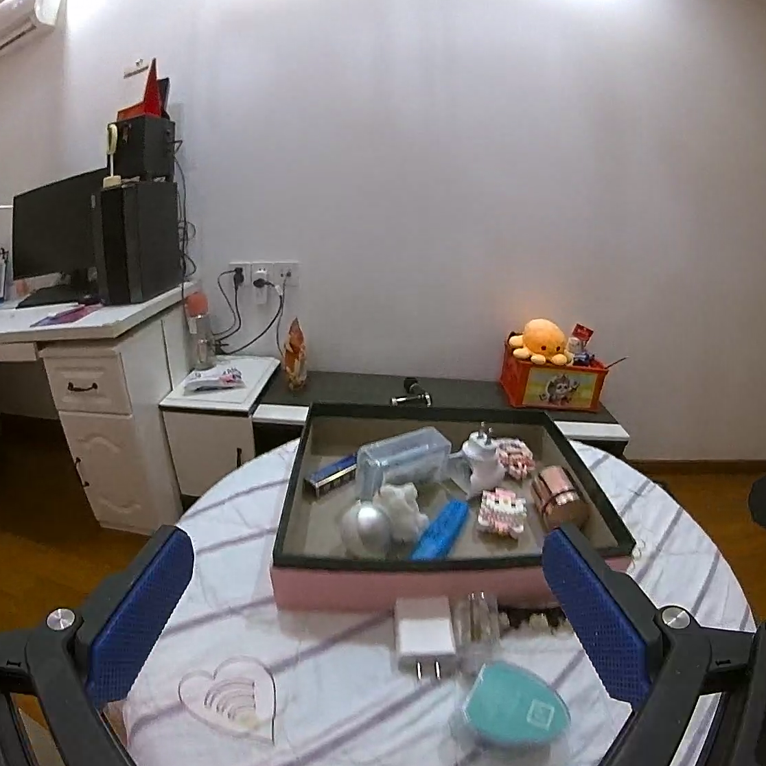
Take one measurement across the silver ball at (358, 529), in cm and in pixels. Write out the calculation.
True size ≈ 4.0 cm
Endpoints: (340, 529), (390, 529)
Size in the image = 390 - 340 = 50 px
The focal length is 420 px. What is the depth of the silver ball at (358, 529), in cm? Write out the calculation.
Distance = focal length · true size / size in the image = 420 · 4.0 / 50 = 33.6 cm
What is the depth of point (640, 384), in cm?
148.2
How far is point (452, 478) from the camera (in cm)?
42.5
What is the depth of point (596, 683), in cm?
22.0
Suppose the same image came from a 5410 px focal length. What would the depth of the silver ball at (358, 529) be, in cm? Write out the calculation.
Distance = focal length · true size / size in the image = 5410 · 4.0 / 50 = 432.8 cm
